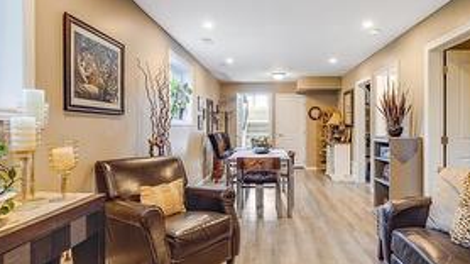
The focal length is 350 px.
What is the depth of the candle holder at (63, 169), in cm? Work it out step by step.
Edges: (50, 149), (66, 194)
True size ≈ 26.4 cm
Apparent size = sqrt((66 - 50)^2 + (194 - 149)^2) = 48 px
Depth = focal length * true size / apparent size = 350 * 26.4 / 48 = 192.5 cm
